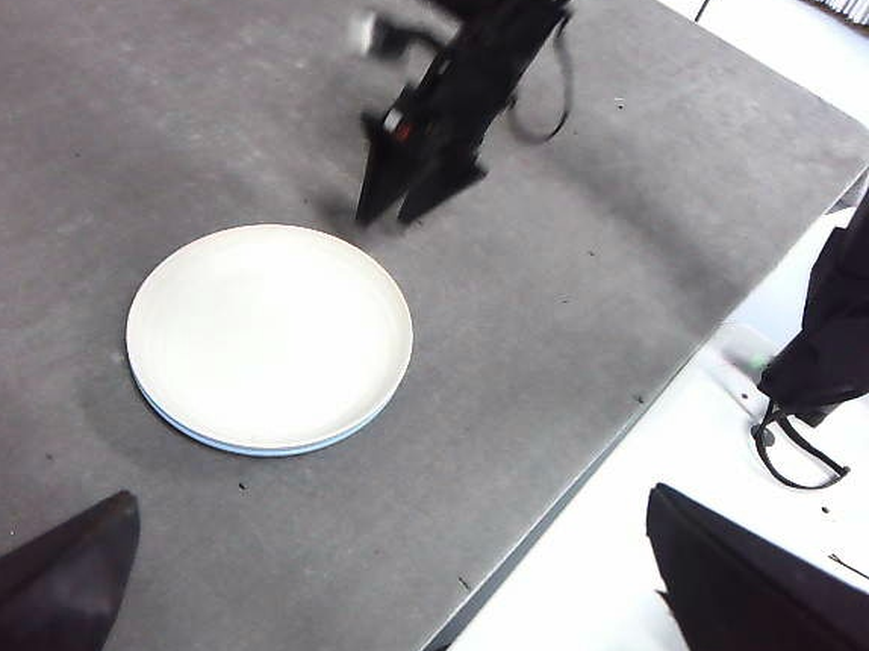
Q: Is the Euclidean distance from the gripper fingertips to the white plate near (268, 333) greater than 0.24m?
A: Yes.
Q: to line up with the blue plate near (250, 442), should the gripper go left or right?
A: Left.
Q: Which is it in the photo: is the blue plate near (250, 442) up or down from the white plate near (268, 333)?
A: Down.
